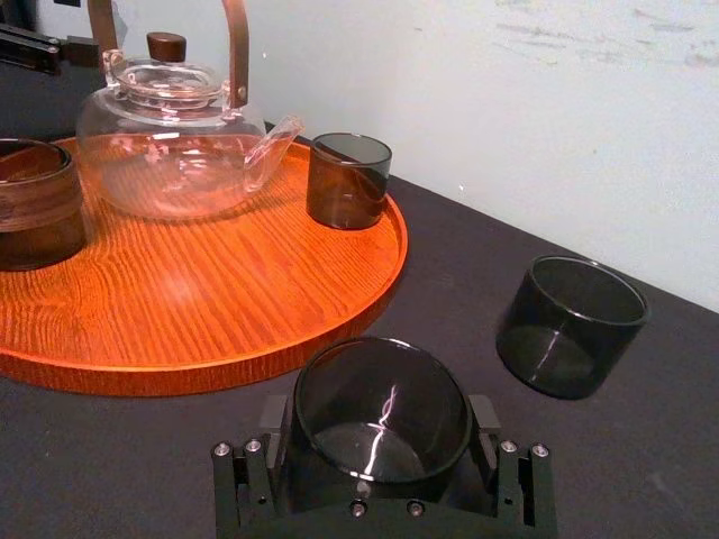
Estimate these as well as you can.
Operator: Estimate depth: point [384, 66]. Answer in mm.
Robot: 459 mm
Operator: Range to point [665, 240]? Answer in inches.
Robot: 14.3 in
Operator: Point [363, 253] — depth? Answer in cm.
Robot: 34.4 cm
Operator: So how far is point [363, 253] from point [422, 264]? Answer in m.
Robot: 0.049 m
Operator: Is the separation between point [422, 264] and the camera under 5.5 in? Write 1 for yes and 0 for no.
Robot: 0
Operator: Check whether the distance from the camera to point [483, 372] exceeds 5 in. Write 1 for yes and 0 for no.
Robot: 1
